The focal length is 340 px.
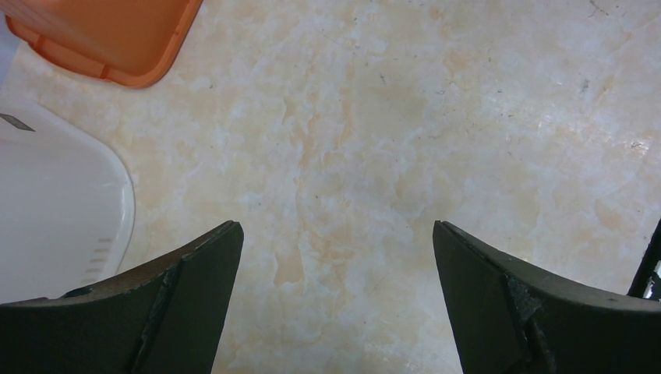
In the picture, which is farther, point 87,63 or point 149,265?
point 87,63

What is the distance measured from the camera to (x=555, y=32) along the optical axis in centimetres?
26.7

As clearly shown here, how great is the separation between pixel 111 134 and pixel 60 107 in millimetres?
91

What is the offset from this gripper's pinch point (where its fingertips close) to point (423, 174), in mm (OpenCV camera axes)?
(74, -30, 135)

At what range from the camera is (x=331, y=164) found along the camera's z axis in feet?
1.005

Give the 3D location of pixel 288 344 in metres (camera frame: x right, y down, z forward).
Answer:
(-0.043, 0.142, 0.301)

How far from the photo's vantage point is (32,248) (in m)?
0.293

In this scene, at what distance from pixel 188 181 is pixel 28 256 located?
14.6 cm

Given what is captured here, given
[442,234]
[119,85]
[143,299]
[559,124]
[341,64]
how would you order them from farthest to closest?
1. [119,85]
2. [341,64]
3. [559,124]
4. [442,234]
5. [143,299]

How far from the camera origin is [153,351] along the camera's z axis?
78 millimetres

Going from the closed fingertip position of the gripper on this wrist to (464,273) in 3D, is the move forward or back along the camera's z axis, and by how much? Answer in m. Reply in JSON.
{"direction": "back", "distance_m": 0.036}

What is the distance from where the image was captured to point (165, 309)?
8.3 centimetres

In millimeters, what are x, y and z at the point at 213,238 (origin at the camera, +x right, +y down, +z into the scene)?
(-43, 18, 117)

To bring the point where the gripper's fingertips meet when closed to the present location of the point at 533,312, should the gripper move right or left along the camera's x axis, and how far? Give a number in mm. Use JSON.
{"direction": "right", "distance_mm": 44}

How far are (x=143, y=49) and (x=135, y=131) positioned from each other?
0.087 meters

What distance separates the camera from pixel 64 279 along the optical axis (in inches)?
12.93

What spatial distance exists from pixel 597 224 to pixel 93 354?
30.3cm

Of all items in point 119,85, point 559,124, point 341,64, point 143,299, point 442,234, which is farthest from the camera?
point 119,85

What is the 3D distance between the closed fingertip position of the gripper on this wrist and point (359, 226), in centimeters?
14.7

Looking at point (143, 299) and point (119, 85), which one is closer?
point (143, 299)

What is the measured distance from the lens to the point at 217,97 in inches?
13.61

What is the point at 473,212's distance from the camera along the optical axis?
271 millimetres

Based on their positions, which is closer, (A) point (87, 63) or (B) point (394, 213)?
(B) point (394, 213)

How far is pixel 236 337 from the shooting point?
12.38 inches

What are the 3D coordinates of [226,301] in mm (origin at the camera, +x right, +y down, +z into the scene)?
(-42, 43, 128)

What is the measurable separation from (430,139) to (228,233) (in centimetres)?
20.6

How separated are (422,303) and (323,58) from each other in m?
0.237
